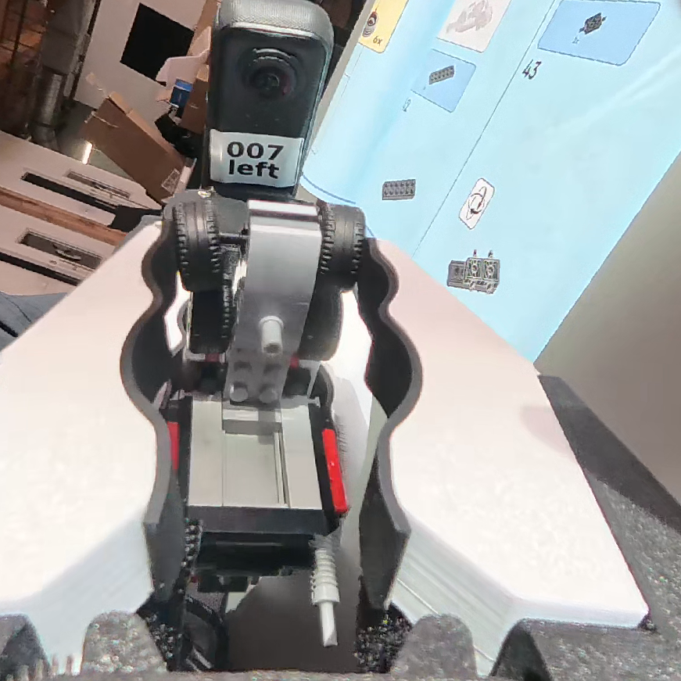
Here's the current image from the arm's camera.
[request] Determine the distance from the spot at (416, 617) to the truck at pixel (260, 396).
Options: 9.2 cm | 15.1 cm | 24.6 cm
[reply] 9.2 cm
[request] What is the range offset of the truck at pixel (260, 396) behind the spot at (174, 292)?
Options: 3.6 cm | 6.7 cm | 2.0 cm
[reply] 3.6 cm
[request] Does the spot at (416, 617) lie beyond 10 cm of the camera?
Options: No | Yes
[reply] No
